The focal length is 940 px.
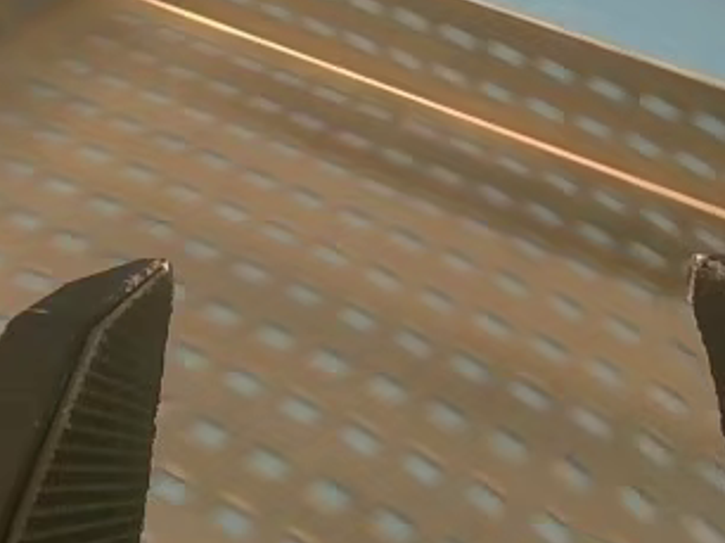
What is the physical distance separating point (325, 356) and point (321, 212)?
0.160 ft

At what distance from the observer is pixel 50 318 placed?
8.2 cm

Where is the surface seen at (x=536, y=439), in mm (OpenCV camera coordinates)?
(42, 40, 235)

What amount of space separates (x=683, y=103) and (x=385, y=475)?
135 millimetres

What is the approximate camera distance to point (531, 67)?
280 millimetres

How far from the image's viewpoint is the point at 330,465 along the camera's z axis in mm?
223

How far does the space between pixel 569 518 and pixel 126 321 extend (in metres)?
0.162

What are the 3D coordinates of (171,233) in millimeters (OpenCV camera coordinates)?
(-54, -11, 261)

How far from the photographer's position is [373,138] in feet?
0.956

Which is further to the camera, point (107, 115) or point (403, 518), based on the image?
point (107, 115)

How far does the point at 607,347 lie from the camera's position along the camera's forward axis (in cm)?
25.3

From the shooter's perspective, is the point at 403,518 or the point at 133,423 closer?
the point at 133,423

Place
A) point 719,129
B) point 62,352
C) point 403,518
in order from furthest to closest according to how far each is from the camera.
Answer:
point 719,129 → point 403,518 → point 62,352

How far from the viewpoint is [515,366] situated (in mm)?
247

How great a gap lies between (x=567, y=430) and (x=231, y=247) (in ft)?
0.330

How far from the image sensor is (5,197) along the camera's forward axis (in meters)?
0.259

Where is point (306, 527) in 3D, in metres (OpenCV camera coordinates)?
(-0.013, 0.056, 0.213)

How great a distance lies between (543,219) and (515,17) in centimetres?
6.0

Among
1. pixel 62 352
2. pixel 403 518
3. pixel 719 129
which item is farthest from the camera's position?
pixel 719 129

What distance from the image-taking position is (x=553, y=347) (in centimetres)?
25.2

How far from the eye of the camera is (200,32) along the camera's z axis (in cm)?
31.3

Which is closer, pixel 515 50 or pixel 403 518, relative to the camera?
pixel 403 518

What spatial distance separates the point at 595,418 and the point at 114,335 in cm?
18.0
